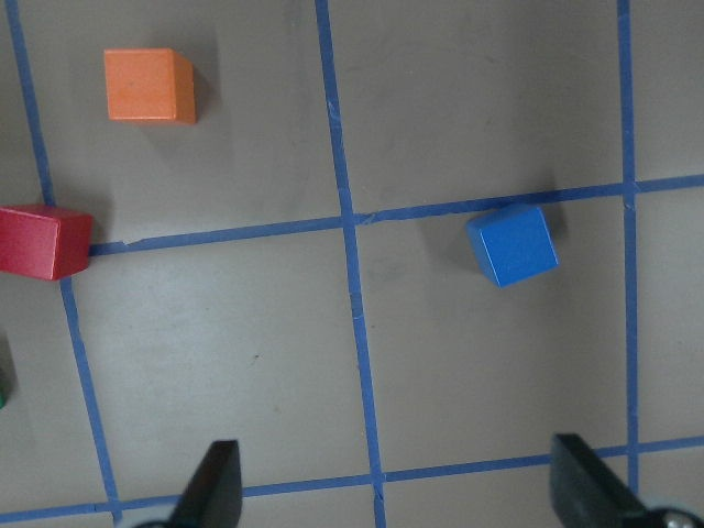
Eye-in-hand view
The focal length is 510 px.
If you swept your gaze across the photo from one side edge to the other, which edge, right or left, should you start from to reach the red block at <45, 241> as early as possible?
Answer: left
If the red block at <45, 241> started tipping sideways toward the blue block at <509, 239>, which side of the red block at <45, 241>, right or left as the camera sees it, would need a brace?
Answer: right
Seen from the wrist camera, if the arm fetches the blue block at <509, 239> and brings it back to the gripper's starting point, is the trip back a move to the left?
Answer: yes
